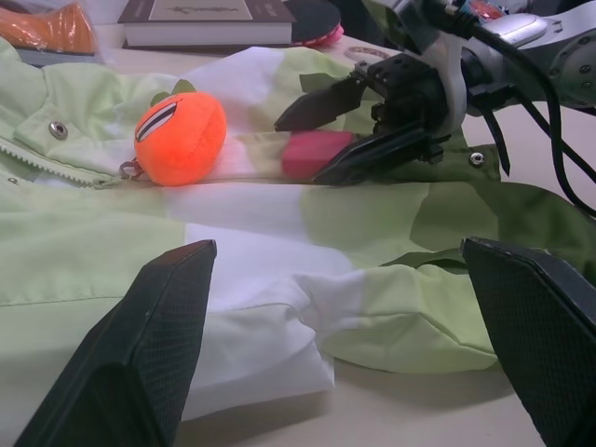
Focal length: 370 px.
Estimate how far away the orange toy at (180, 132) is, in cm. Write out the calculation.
Actual size: about 6.2 cm
Endpoints: (180, 93), (180, 184)
Apparent size = 184 - 93 = 91 px
Distance = focal length * actual size / apparent size = 370 * 6.2 / 91 = 25.2 cm
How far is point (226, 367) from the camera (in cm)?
14.3
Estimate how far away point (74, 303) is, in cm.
14.1
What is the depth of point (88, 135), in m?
0.27
